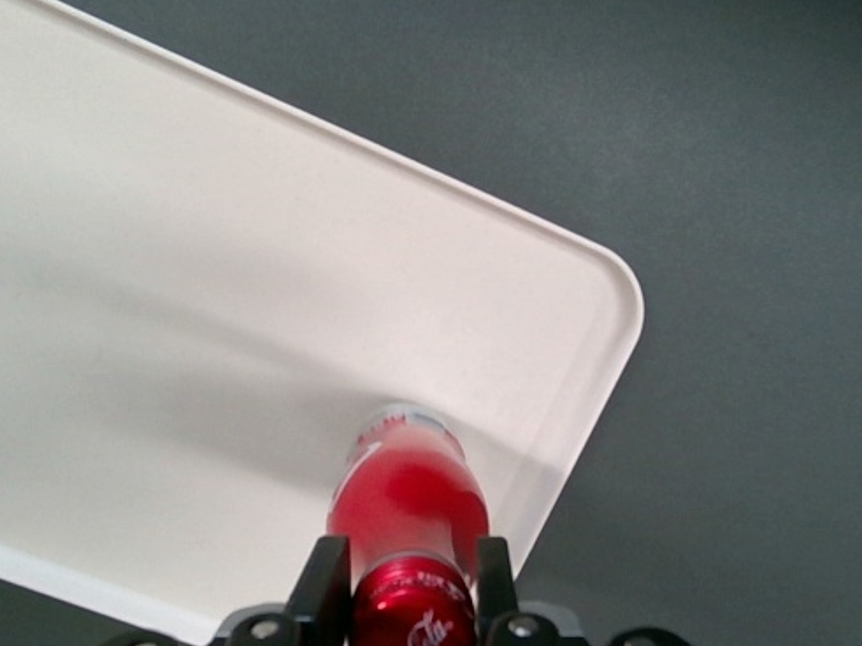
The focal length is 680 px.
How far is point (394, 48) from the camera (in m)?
0.29
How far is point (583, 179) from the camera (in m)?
0.30
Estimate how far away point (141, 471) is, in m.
0.32
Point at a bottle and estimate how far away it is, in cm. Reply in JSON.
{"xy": [408, 502], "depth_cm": 17.9}
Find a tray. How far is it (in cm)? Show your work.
Location: (158, 283)
Edge pixels: (49, 594), (272, 100)
Apparent span = √((272 − 49)² + (594 − 100)²) = 542 px
Actual span ≈ 25.8 cm
Distance = focal length × actual span / apparent span = 680 × 25.8 / 542 = 32.4 cm
